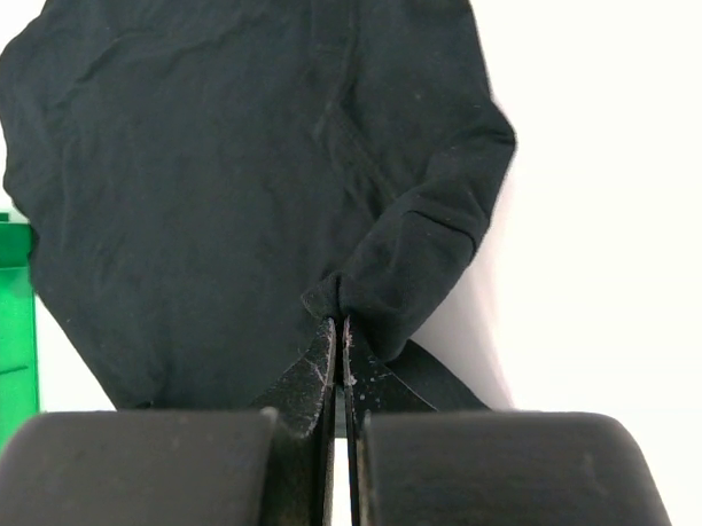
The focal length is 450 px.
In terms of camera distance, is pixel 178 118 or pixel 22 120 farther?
pixel 22 120

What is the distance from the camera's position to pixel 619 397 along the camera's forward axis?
0.21 metres

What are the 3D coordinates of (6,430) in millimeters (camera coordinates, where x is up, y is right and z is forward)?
(-197, -406, 515)

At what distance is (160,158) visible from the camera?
36.8 centimetres

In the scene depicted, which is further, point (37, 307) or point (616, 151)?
point (37, 307)

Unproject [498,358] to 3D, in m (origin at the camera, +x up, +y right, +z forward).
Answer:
(-0.050, 0.077, 0.234)

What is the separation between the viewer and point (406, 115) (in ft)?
0.82

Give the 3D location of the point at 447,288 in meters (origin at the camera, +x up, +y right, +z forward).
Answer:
(-0.011, 0.044, 0.204)

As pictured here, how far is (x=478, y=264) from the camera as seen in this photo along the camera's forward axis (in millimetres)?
235

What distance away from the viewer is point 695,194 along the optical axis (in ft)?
0.60

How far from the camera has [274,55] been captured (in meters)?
0.30

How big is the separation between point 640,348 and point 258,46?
0.944 ft

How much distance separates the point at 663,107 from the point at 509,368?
13.6 cm

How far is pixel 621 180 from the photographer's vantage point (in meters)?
0.20

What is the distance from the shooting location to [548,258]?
0.22m

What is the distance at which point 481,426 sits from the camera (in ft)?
0.11

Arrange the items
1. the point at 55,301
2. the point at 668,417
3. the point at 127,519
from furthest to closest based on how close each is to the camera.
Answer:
the point at 55,301, the point at 668,417, the point at 127,519

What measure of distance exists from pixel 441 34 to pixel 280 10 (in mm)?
119

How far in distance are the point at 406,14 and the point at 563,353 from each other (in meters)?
0.20

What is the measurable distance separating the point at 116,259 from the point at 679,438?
42.4 centimetres

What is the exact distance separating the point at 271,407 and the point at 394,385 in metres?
0.03

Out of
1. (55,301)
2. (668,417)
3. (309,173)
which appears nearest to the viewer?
(668,417)

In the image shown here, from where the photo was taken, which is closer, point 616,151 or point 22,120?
point 616,151
